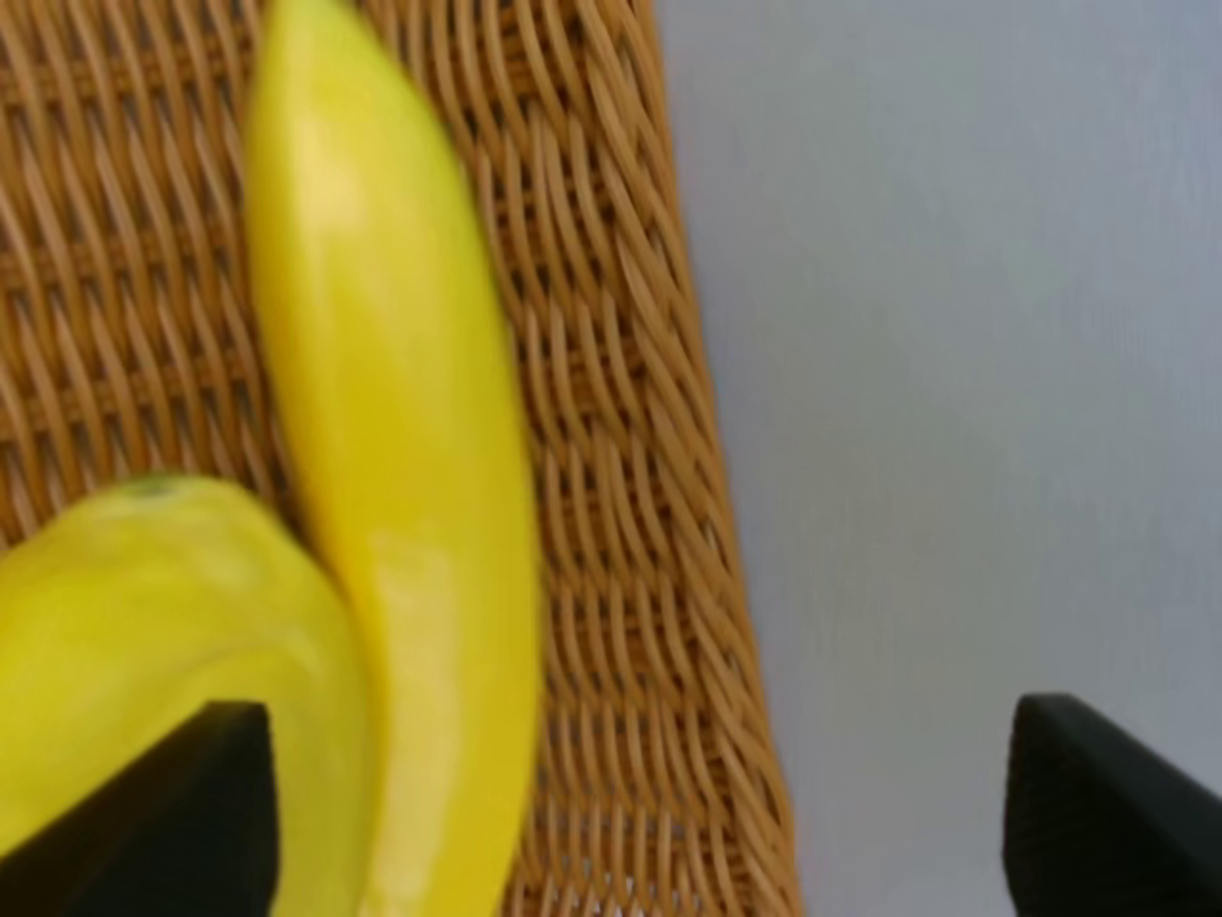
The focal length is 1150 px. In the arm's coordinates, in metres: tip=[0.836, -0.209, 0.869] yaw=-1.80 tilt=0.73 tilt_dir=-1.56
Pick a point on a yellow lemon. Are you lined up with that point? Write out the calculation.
Yellow lemon: at (155, 652)
Spot straight below the gripper: (369, 610)
Error right in the picture ≈ -0.031 m
Error up in the picture ≈ 0.003 m
Picture right, in the arm's axes = (cos(yaw), sin(yaw)) = (cos(-1.80), sin(-1.80)) = (-0.227, -0.974)
Picture up, in the arm's axes = (-sin(yaw), cos(yaw)) = (0.974, -0.227)
Move = error right * picture right + error up * picture up = -0.031 * (-0.227, -0.974) + 0.003 * (0.974, -0.227) = (0.010, 0.030) m
New position = tip + move = (0.836, -0.209) + (0.010, 0.030) = (0.846, -0.179) m
Length of the move = sqrt(0.010^2 + 0.030^2) = 0.032 m
Lined up (within 0.02 m)? 0.032 >= 0.02, so no
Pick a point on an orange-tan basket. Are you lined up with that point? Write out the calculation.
Orange-tan basket: at (611, 381)
Spot straight below the gripper: (369, 610)
Error right in the picture ≈ 0.044 m
Error up in the picture ≈ 0.029 m
Picture right, in the arm's axes = (cos(yaw), sin(yaw)) = (cos(-1.80), sin(-1.80)) = (-0.227, -0.974)
Picture up, in the arm's axes = (-sin(yaw), cos(yaw)) = (0.974, -0.227)
Move = error right * picture right + error up * picture up = 0.044 * (-0.227, -0.974) + 0.029 * (0.974, -0.227) = (0.018, -0.049) m
New position = tip + move = (0.836, -0.209) + (0.018, -0.049) = (0.854, -0.258) m
Length of the move = sqrt(0.018^2 + (-0.049)^2) = 0.052 m
Lined up (within 0.02 m)? 0.052 >= 0.02, so no
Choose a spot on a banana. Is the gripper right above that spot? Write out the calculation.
Banana: at (403, 476)
Spot straight below the gripper: (369, 610)
Error right in the picture ≈ 0.006 m
Error up in the picture ≈ 0.019 m
Picture right, in the arm's axes = (cos(yaw), sin(yaw)) = (cos(-1.80), sin(-1.80)) = (-0.227, -0.974)
Picture up, in the arm's axes = (-sin(yaw), cos(yaw)) = (0.974, -0.227)
Move = error right * picture right + error up * picture up = 0.006 * (-0.227, -0.974) + 0.019 * (0.974, -0.227) = (0.017, -0.010) m
New position = tip + move = (0.836, -0.209) + (0.017, -0.010) = (0.853, -0.219) m
Length of the move = sqrt(0.017^2 + (-0.010)^2) = 0.01972 m
Lined up (within 0.02 m)? 0.01972 < 0.02, so yes
